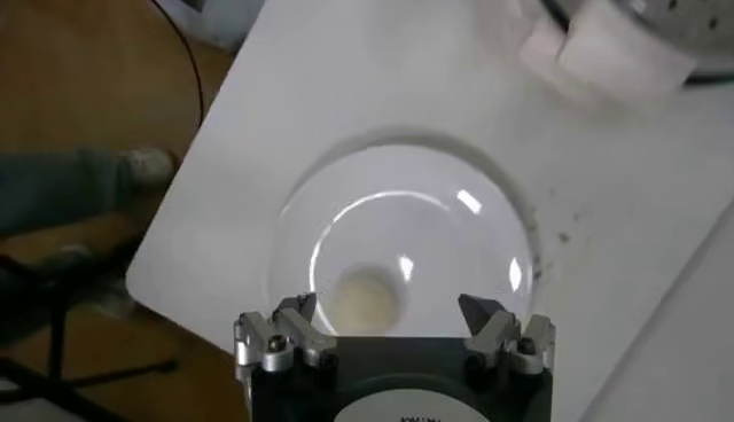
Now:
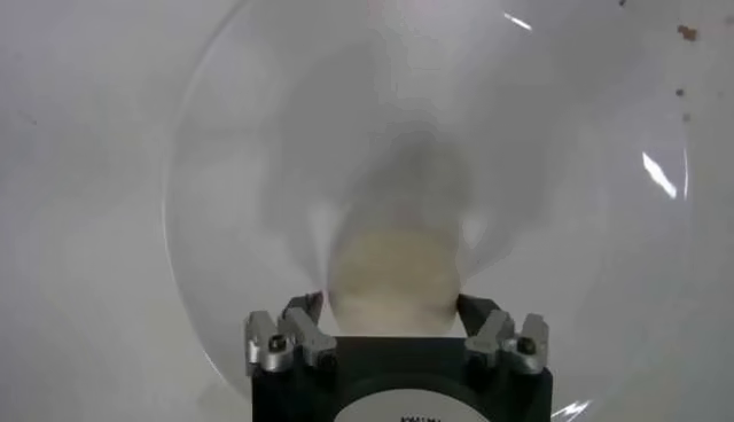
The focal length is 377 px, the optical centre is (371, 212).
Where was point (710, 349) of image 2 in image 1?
hidden
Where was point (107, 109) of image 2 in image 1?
[259, 170]
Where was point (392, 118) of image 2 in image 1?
[393, 226]
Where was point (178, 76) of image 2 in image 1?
[298, 167]
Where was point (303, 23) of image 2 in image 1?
[366, 170]
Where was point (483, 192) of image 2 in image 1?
[425, 277]
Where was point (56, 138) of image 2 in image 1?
[231, 175]
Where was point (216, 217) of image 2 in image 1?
[291, 242]
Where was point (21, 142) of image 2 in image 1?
[214, 172]
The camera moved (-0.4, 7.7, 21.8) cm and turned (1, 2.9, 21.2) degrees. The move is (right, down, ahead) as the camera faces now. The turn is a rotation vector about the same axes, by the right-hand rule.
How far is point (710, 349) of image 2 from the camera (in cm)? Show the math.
In image 1: hidden, so can't triangulate
Depth ≈ 27.6 cm
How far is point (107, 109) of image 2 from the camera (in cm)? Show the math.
In image 1: (259, 170)
Lens distortion: small
Corrected for the turn = (259, 170) rotated by (-1, -2.9, -21.2) degrees = (232, 223)
Disparity in x = 232 - 107 = 125 px
Pixels from centre = 232 - 371 = -139 px
Depth = (focal length · move right - pixels from centre · move ahead) / disparity = (377 · (-0.4) - (-139) · 21.8) / 125 = (-150.8 - (-3030.2)) / 125 = 2879.4 / 125 = 23.0 cm
